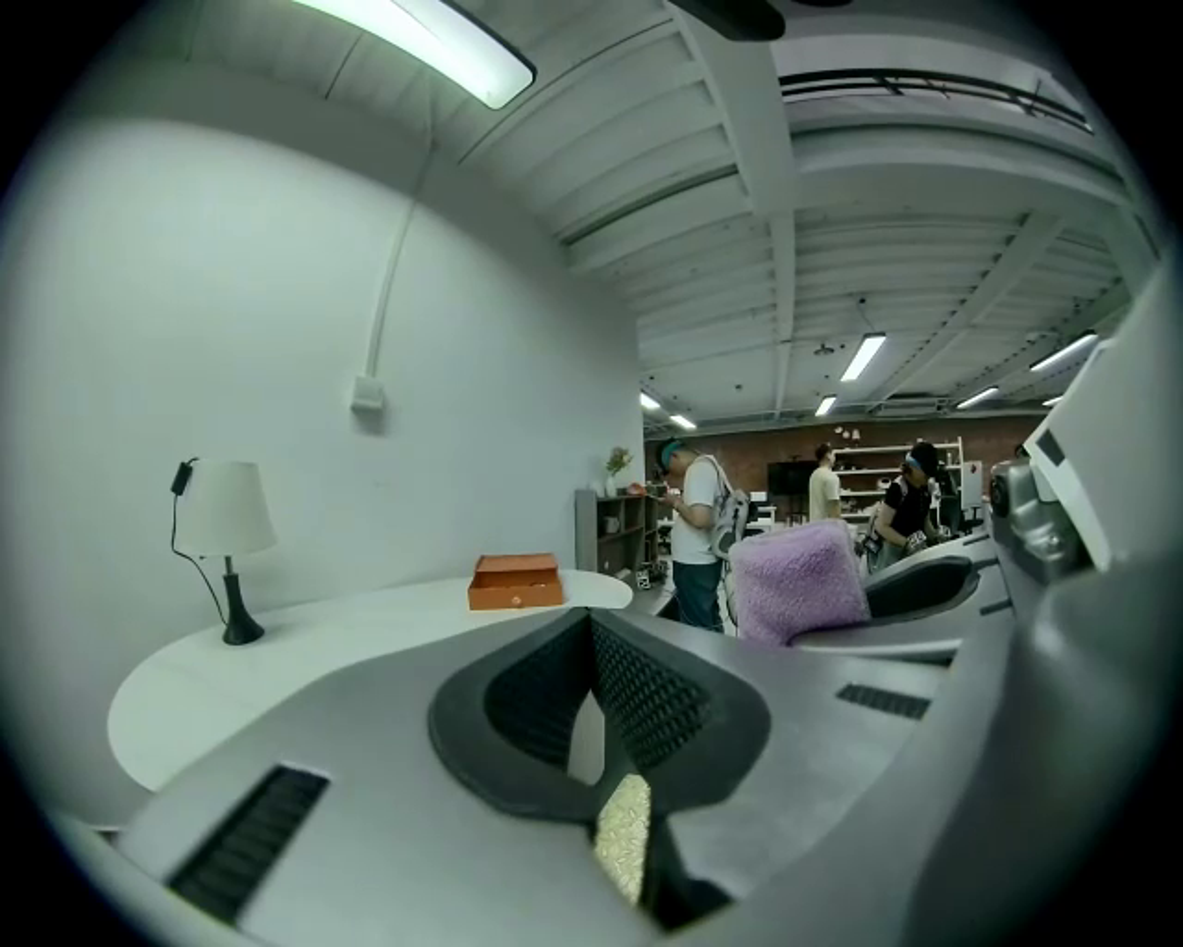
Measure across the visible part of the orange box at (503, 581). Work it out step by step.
True span ≈ 25.7 cm
Endpoints: (471, 583), (558, 580)
Apparent span = √((558 − 471)² + (583 − 580)²) = 87 px
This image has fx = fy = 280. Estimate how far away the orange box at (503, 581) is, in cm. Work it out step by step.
Depth = focal length × true span ÷ apparent span = 280 × 25.7 ÷ 87 = 82.7 cm
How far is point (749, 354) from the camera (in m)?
2.92
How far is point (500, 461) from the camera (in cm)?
111.9
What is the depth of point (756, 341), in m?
2.61
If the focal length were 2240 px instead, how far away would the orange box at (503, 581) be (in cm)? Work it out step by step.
Depth = focal length × true span ÷ apparent span = 2240 × 25.7 ÷ 87 = 661.7 cm
